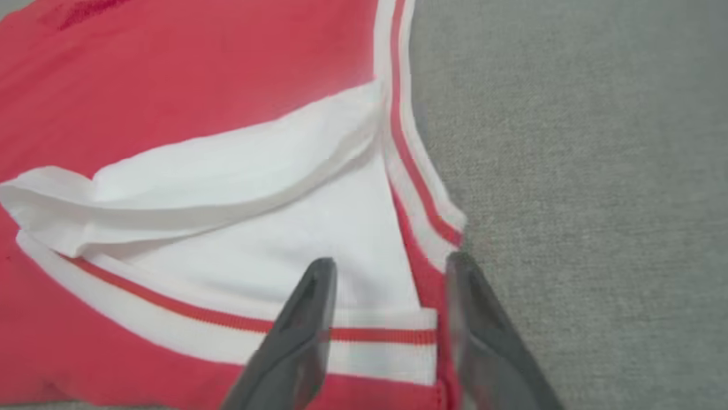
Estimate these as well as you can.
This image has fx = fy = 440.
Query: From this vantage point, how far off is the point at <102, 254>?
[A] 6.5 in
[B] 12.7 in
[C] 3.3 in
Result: A
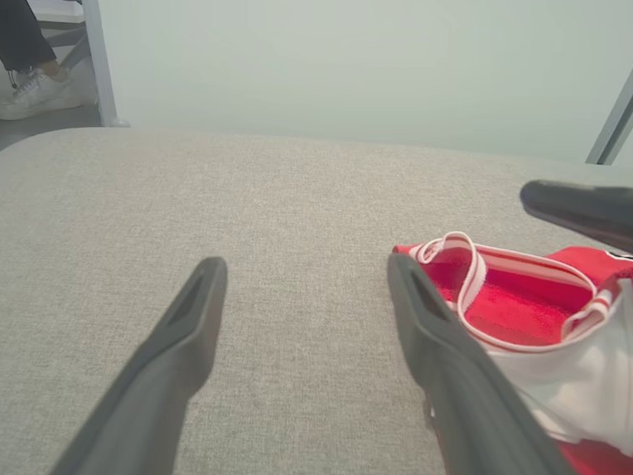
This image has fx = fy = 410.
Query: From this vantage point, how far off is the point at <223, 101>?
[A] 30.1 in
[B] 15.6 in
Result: A
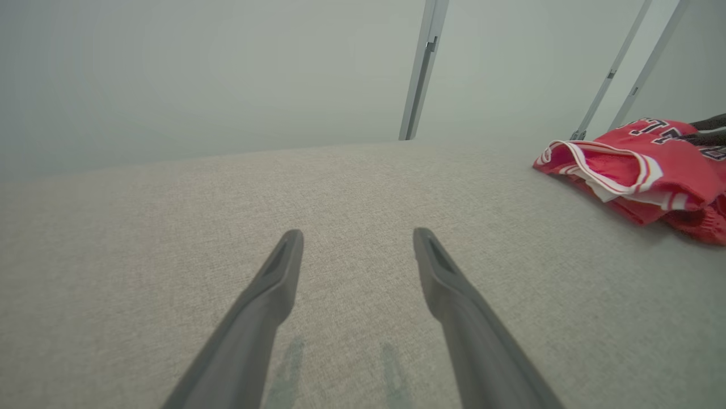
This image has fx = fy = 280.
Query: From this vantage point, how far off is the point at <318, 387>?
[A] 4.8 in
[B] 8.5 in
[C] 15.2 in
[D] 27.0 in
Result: A
